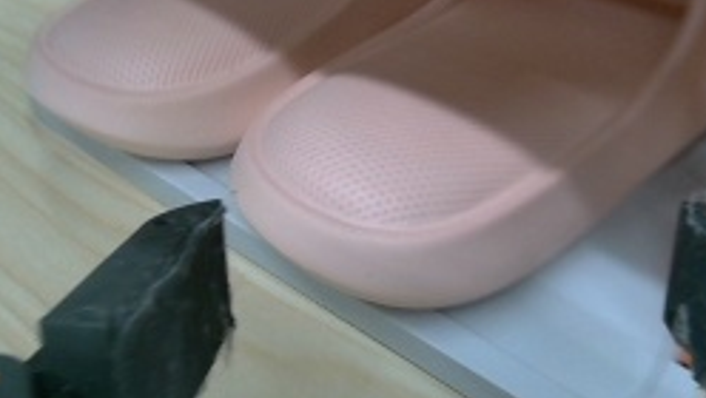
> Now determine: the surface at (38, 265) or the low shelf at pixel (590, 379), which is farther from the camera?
The surface at (38, 265)
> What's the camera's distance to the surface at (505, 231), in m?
0.140 metres
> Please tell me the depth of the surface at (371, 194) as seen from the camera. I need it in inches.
5.6 inches
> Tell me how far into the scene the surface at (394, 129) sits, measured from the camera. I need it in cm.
15.2 centimetres
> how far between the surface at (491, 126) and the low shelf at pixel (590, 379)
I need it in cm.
6.4 centimetres
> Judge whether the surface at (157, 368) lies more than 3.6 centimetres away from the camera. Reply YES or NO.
YES
